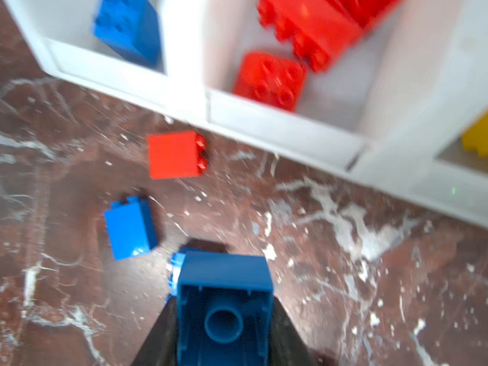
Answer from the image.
A gripper closing on the tall blue brick at <128, 217> needs an opening of about 3.6 centimeters.
